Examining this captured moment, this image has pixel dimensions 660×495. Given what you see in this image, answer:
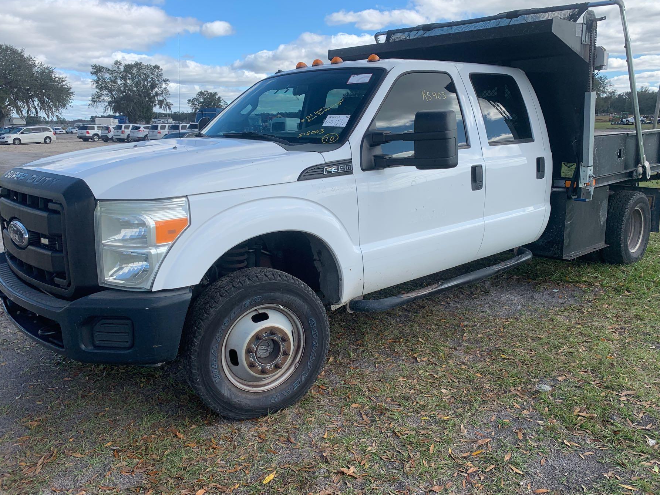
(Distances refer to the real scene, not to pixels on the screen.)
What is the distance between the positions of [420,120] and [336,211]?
752 mm

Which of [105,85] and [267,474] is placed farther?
[105,85]

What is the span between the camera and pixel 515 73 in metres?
4.92

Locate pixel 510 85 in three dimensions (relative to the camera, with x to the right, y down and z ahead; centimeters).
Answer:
(154, -138, 485)

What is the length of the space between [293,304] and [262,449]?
80 cm

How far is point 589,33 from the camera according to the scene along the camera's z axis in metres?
4.82

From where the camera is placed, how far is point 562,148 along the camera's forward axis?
17.4ft

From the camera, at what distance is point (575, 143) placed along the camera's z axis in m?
5.21

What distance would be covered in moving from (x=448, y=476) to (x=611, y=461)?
0.86m

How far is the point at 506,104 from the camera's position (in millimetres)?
4800

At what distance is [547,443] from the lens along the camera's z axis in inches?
121

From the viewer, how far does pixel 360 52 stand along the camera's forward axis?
559 cm

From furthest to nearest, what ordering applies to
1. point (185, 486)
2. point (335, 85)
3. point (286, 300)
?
point (335, 85) → point (286, 300) → point (185, 486)

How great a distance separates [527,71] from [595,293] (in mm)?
2232

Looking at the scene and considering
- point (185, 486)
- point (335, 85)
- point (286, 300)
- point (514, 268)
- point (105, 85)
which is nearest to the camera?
point (185, 486)

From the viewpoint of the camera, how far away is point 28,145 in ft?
152

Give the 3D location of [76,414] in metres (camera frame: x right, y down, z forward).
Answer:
(-1.51, 0.99, 3.47)

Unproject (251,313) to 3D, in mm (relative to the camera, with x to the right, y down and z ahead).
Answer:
(-446, 377, 3283)

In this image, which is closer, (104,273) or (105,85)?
(104,273)

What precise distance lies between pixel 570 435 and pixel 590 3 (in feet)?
12.0

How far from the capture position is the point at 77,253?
292 cm

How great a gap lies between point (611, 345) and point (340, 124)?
2645 millimetres

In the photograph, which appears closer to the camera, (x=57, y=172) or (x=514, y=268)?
(x=57, y=172)
